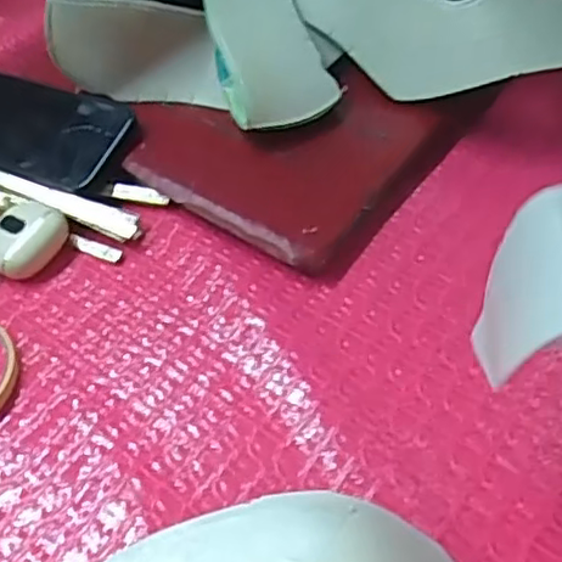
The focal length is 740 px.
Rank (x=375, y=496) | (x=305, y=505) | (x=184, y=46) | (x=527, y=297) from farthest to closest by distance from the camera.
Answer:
(x=184, y=46), (x=375, y=496), (x=305, y=505), (x=527, y=297)

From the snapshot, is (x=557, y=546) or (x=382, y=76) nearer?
(x=557, y=546)

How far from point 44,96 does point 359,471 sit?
0.36 m

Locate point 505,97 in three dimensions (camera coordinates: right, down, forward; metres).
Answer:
(0.156, -0.128, 0.529)

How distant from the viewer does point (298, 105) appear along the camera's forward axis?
506mm

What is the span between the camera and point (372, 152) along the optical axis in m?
0.52

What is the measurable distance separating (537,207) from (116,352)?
0.25 meters

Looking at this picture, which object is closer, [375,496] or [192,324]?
[375,496]

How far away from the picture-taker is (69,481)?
1.215 ft

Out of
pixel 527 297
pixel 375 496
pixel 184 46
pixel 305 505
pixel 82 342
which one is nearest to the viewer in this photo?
pixel 527 297

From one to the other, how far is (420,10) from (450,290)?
0.21 m

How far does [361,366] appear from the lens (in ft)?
1.34

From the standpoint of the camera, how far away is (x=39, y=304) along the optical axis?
0.45 meters

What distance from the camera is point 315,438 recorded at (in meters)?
0.38

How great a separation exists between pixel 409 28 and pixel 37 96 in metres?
0.28

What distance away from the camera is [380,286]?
0.45 meters

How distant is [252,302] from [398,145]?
16.9 cm

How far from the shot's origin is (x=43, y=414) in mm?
396

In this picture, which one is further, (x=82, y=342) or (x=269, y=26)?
(x=269, y=26)

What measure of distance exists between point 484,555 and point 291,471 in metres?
0.09

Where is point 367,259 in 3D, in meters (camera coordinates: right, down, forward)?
(0.053, -0.013, 0.461)

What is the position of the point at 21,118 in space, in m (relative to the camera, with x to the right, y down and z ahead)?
(-0.189, -0.118, 0.525)

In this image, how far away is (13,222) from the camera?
0.46 meters
